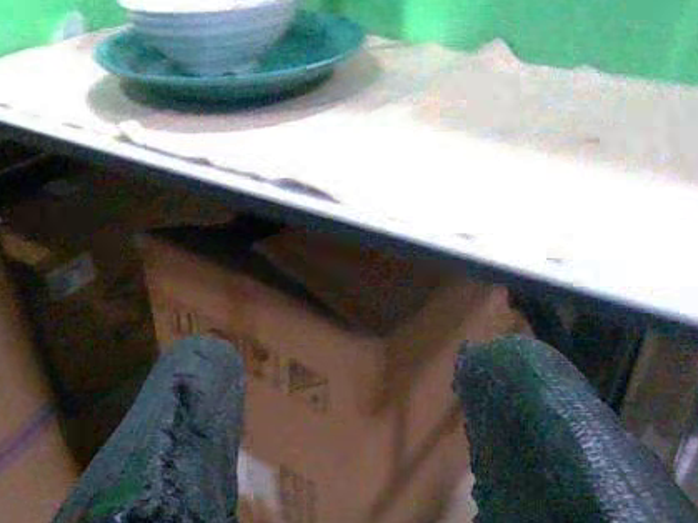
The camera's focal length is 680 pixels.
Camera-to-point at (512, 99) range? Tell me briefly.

Roughly 21.7 inches from the viewpoint.

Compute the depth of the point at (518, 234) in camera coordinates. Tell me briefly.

It's about 14.9 inches away.

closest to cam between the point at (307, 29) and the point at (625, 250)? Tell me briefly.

The point at (625, 250) is closer.

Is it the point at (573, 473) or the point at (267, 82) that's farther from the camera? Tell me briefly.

The point at (267, 82) sits farther back.

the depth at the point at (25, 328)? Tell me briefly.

Depth: 32.3 inches.

